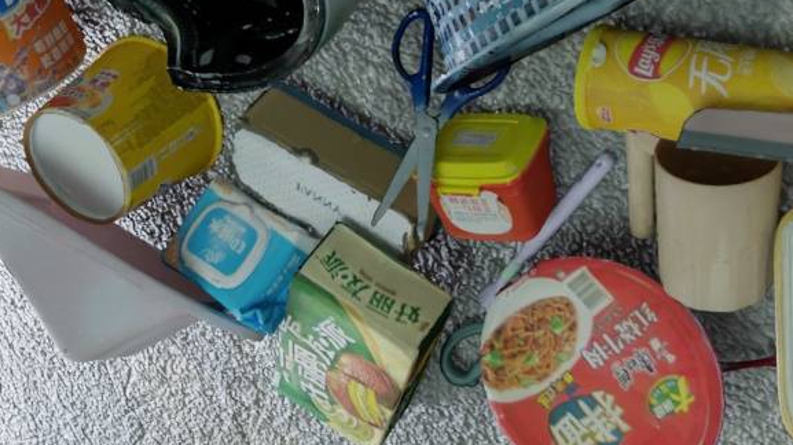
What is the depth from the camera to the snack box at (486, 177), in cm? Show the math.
Edge pixels: (494, 113), (494, 241)
Actual size across the line of sight ≈ 9.4 cm
Size in the image = 241 − 113 = 128 px
Focal length ≈ 1260 px
Depth = focal length × actual size / size in the image = 1260 × 9.4 / 128 = 92.5 cm
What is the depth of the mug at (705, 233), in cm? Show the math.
Edge pixels: (701, 151), (701, 311)
Actual size across the line of sight ≈ 10.9 cm
Size in the image = 311 − 151 = 160 px
Depth = focal length × actual size / size in the image = 1260 × 10.9 / 160 = 85.8 cm
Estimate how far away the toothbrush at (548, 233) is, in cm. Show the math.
Edge pixels: (614, 153), (481, 304)
Actual size across the line of sight ≈ 15.4 cm
Size in the image = √((614 − 481)² + (304 − 153)²) = 201 px
Depth = focal length × actual size / size in the image = 1260 × 15.4 / 201 = 96.5 cm
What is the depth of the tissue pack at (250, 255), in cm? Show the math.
Edge pixels: (170, 243), (284, 316)
Actual size across the line of sight ≈ 11.1 cm
Size in the image = √((284 − 170)² + (316 − 243)²) = 135 px
Depth = focal length × actual size / size in the image = 1260 × 11.1 / 135 = 103.6 cm
